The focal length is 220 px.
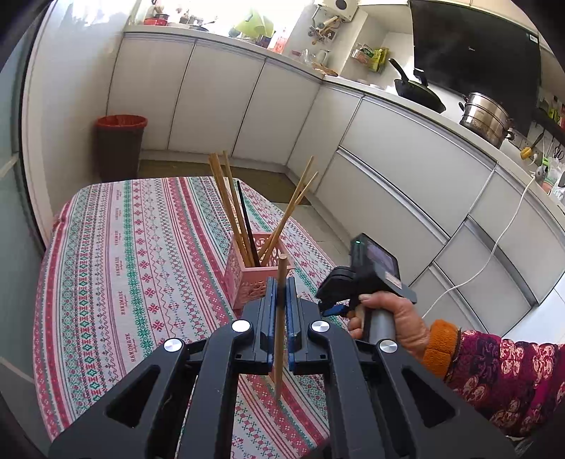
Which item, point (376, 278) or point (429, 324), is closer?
point (376, 278)

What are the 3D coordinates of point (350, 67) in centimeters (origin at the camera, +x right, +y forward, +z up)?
(54.5, 132.5, 131.1)

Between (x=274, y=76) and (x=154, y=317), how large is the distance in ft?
4.197

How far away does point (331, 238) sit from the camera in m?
1.137

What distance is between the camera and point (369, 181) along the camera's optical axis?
933mm

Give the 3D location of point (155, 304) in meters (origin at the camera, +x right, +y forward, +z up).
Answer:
(-0.191, 0.273, -0.110)

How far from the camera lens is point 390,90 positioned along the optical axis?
1.254m

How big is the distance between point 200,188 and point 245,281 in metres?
0.356

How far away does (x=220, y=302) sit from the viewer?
1.072 ft

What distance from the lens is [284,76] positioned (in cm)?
104.6

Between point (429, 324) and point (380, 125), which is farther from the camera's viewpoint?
point (380, 125)

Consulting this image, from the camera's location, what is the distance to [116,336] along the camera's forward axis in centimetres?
20.5

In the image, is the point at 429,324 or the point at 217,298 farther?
the point at 429,324

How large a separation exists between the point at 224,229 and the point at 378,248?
31.8 cm

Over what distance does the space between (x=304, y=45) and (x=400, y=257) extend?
1.785 metres

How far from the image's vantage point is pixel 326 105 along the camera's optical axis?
113.5cm

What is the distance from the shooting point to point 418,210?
734 millimetres

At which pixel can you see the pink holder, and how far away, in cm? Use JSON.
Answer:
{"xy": [247, 279], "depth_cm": 28.1}
